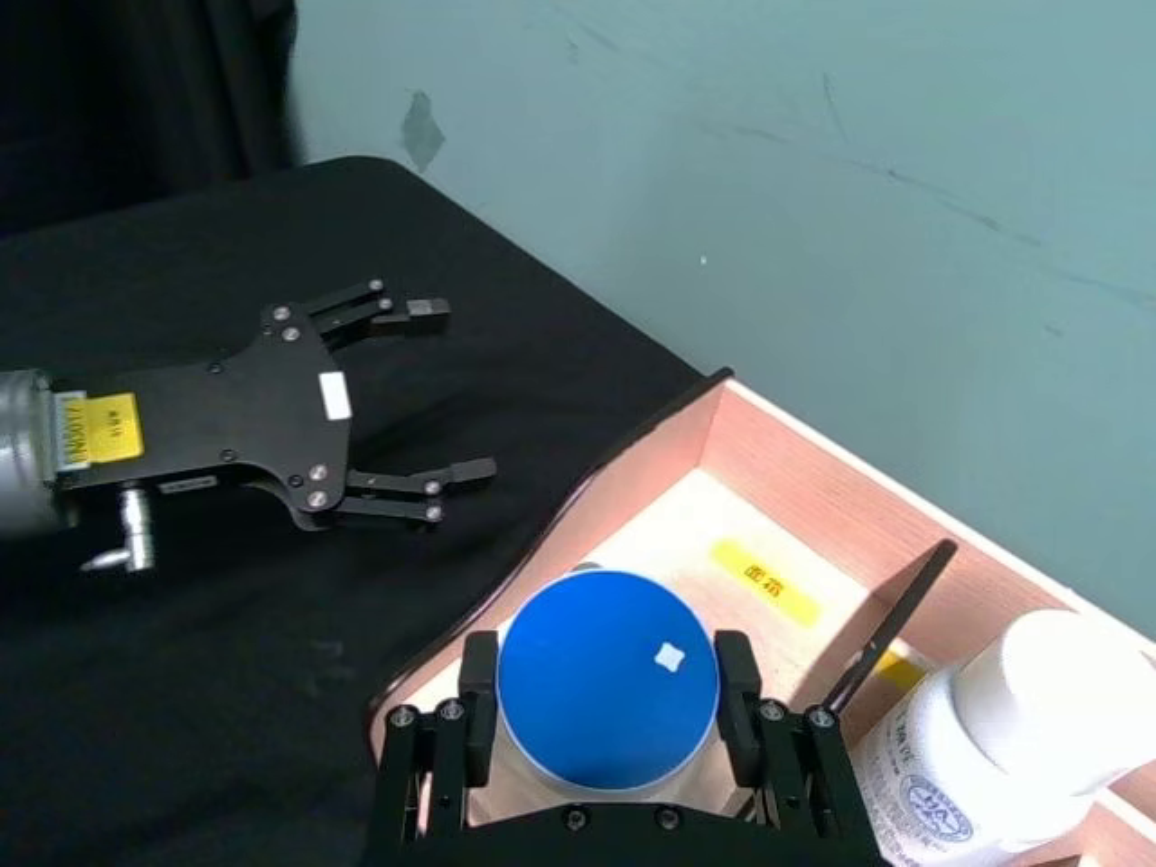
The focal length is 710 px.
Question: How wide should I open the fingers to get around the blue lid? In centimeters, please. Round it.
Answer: 5

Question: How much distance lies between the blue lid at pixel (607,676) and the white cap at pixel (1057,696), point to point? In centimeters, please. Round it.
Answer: 10

